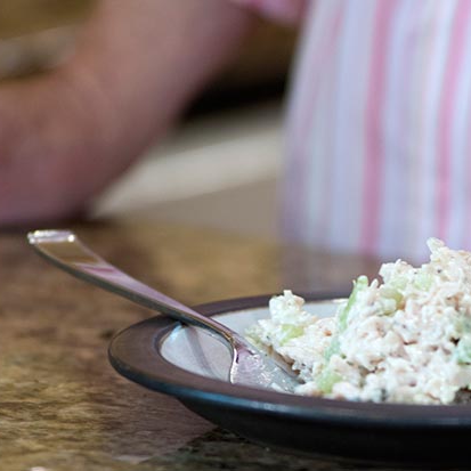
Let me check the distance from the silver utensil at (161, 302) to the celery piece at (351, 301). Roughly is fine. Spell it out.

three inches

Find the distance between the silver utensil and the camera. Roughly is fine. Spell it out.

twenty-eight inches

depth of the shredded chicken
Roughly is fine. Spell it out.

twenty-five inches

